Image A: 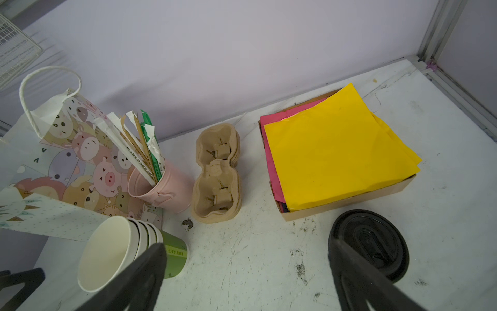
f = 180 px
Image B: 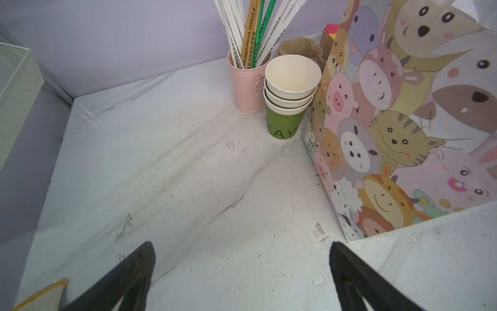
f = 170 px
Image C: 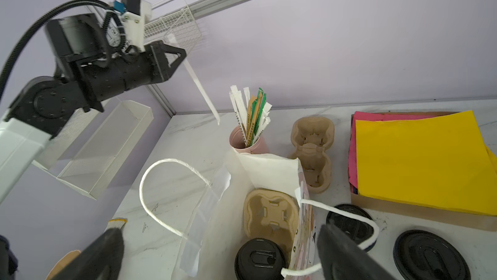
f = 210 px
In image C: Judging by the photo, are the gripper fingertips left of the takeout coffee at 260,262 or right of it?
left
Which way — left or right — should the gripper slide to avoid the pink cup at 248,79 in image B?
left
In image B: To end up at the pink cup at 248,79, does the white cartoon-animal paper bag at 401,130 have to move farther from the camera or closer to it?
farther
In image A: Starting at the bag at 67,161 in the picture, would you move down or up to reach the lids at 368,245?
down
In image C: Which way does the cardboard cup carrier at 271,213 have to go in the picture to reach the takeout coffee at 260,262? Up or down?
down
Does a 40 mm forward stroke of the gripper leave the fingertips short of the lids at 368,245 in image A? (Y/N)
Y
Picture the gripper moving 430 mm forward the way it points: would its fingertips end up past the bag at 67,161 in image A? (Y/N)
Y
